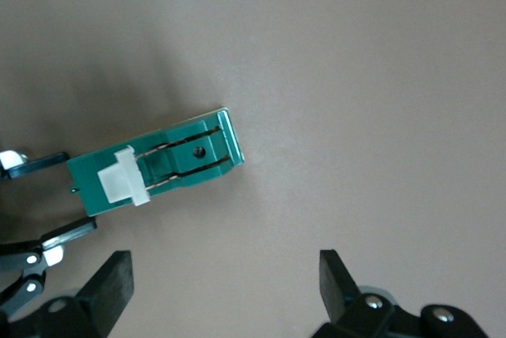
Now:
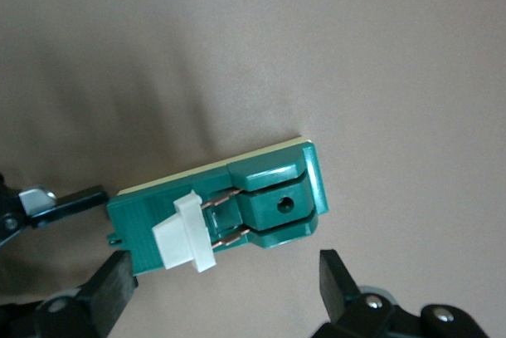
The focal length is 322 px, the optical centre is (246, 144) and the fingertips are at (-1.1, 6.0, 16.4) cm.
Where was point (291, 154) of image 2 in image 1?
[207, 116]
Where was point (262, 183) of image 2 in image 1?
[179, 137]
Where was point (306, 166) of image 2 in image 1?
[219, 125]
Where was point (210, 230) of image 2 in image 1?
[145, 175]
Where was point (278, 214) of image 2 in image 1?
[193, 160]
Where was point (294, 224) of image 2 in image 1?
[208, 167]
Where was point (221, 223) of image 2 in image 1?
[156, 172]
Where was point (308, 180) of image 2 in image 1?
[220, 136]
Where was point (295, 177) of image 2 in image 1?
[205, 131]
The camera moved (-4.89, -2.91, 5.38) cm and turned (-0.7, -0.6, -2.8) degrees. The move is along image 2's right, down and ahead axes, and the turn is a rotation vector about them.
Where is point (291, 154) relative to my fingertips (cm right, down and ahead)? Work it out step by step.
Same point in image 1: (207, 116)
Lens distortion: small
Corrected for the turn = (207, 116) rotated by (0.7, 0.6, 2.8) degrees = (212, 110)
Disparity in x = 212 - 291 = -79 px
Pixels from centre = 212 - 246 = -34 px
Depth = (focal length · move right - pixels from centre · move ahead) / disparity = (322 · (-4.89) - (-34) · 5.38) / (-79) = (-1574.58 - (-182.92)) / (-79) = -1391.66 / (-79) = 17.6 cm
Right of the camera = (x - centre x) · depth / focal length = (291 - 246) · 17.6 / 322 = 2.5 cm
Down from the camera = (y - centre y) · depth / focal length = (154 - 144) · 17.6 / 322 = 0.5 cm
Offset = (right, down, depth) - fingertips = (2.5, 0.5, 17.6) - (-1.1, 6.0, 16.4) = (3.6, -5.5, 1.2) cm
Between the fingers? no
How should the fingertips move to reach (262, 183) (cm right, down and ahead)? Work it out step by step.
Same point in image 1: (179, 137)
Lens distortion: small
Corrected for the turn = (179, 137) rotated by (0.7, 0.6, 2.8) degrees = (183, 130)
Disparity in x = 183 - 262 = -79 px
Pixels from centre = 183 - 246 = -63 px
Depth = (focal length · move right - pixels from centre · move ahead) / disparity = (322 · (-4.89) - (-63) · 5.38) / (-79) = (-1574.58 - (-338.94)) / (-79) = -1235.64 / (-79) = 15.6 cm
Right of the camera = (x - centre x) · depth / focal length = (262 - 246) · 15.6 / 322 = 0.8 cm
Down from the camera = (y - centre y) · depth / focal length = (183 - 144) · 15.6 / 322 = 1.9 cm
Offset = (right, down, depth) - fingertips = (0.8, 1.9, 15.6) - (-1.1, 6.0, 16.4) = (1.9, -4.1, -0.8) cm
Between the fingers? no
